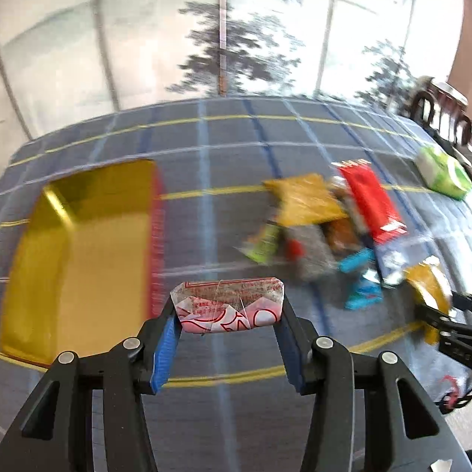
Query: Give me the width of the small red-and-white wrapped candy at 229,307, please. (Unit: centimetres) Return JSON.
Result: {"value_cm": 2.3}
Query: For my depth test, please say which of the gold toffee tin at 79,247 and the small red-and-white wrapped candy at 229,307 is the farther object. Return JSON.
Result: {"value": "gold toffee tin"}
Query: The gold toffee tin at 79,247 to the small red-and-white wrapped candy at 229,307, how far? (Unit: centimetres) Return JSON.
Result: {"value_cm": 23.5}
